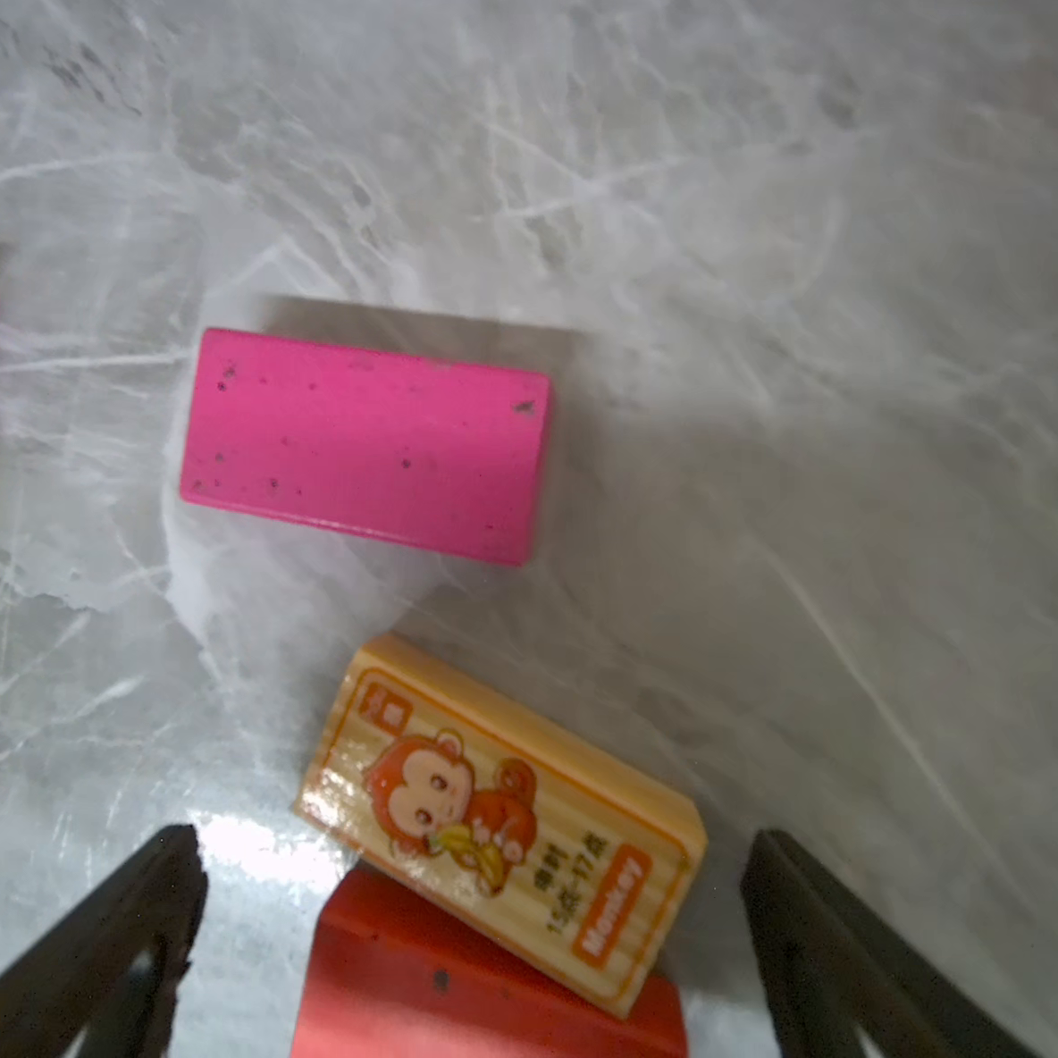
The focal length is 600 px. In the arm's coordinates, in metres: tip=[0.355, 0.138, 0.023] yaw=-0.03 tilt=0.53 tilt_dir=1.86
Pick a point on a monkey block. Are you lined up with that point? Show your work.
Monkey block: pixel (504, 820)
Going straight down, the gripper lands at: (478, 862)
Offset right in the picture ≈ 0.005 m
Offset up in the picture ≈ 0.007 m
Picture right, in the arm's axes = (cos(yaw), sin(yaw)) = (cos(-0.03), sin(-0.03)) = (1.000, -0.030)
Picture up, in the arm's axes = (-sin(yaw), cos(yaw)) = (0.030, 1.000)
Move = offset right × picture right + offset up × picture up = 0.005 × (1.000, -0.030) + 0.007 × (0.030, 1.000) = (0.005, 0.007) m
New position = tip + move = (0.355, 0.138) + (0.005, 0.007) = (0.360, 0.145) m
Distance to move = √(0.005² + 0.007²) = 0.009 m
Lined up (within 0.02 m)? 0.009 < 0.02, so yes
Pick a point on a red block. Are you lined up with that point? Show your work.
Red block: pixel (411, 970)
Going straight down, the gripper lands at: (478, 862)
Offset right in the picture ≈ -0.010 m
Offset up in the picture ≈ -0.017 m
Picture right, in the arm's axes = (cos(yaw), sin(yaw)) = (cos(-0.03), sin(-0.03)) = (1.000, -0.030)
Picture up, in the arm's axes = (-sin(yaw), cos(yaw)) = (0.030, 1.000)
Move = offset right × picture right + offset up × picture up = -0.010 × (1.000, -0.030) + (-0.017) × (0.030, 1.000) = (-0.011, -0.017) m
New position = tip + move = (0.355, 0.138) + (-0.011, -0.017) = (0.344, 0.121) m
Distance to move = √((-0.011)² + (-0.017)²) = 0.02025 m
Lined up (within 0.02 m)? 0.02025 ≥ 0.02, so no
